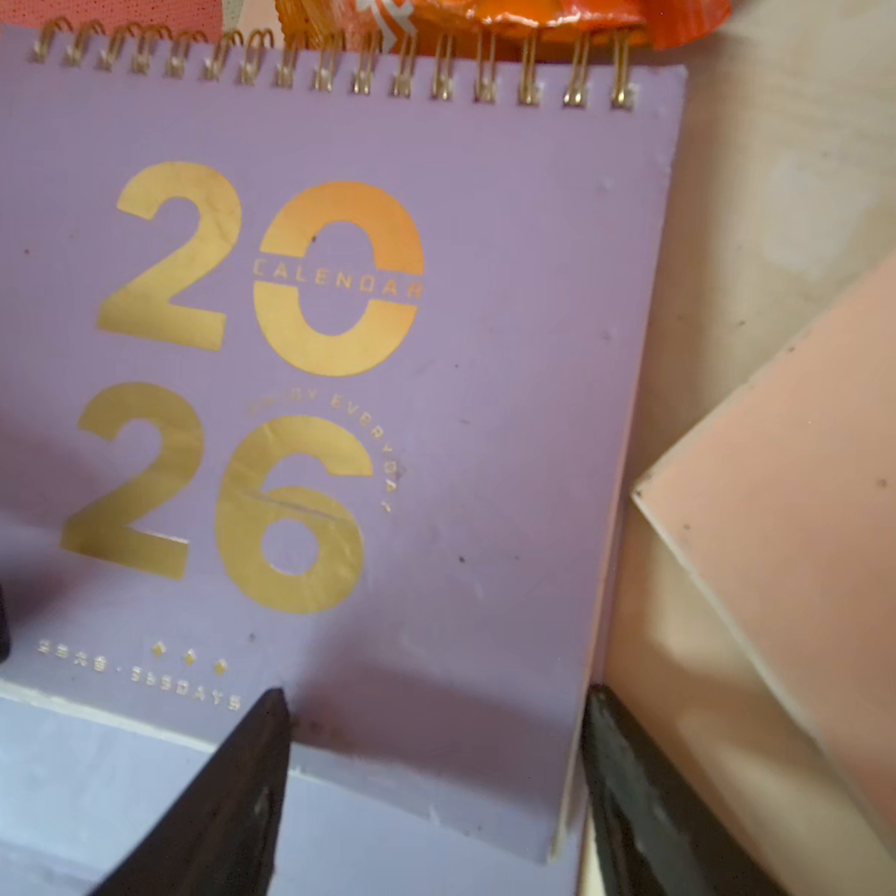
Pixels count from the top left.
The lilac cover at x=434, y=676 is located 0.3 in from the end effector's fingertips.
